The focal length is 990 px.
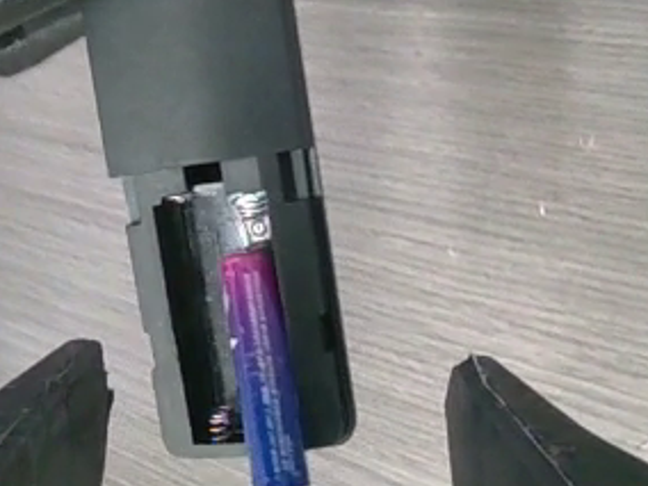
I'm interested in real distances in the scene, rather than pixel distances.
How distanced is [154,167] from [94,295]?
23.9 centimetres

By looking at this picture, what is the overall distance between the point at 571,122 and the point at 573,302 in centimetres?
5.0

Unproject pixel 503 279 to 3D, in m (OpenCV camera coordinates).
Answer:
(0.052, 0.011, 0.292)

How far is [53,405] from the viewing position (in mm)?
116

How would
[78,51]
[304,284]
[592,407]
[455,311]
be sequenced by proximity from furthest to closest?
[78,51]
[455,311]
[592,407]
[304,284]

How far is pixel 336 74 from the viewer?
12.53 inches

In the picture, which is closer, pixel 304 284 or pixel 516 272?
pixel 304 284

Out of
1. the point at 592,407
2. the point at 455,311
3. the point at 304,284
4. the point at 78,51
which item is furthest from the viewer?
the point at 78,51

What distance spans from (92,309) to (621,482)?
1.101 ft

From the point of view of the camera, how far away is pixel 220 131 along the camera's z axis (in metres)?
0.173

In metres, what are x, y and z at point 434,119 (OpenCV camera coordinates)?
(0.033, -0.037, 0.299)

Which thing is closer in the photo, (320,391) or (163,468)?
(320,391)

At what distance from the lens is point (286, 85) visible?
6.80 inches

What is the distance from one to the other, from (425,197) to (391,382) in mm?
62

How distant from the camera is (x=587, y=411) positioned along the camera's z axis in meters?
0.282

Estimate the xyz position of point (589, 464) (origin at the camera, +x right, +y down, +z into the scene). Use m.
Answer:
(0.027, 0.022, 0.099)

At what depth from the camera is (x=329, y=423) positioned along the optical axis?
18.2 cm

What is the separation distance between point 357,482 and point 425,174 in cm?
10.9

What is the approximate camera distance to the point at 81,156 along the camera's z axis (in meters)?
0.398

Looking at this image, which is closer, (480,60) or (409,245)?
(480,60)

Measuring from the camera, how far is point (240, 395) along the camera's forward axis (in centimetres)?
17.6

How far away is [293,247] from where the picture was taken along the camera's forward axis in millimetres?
176

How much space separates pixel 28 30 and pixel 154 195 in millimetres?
46
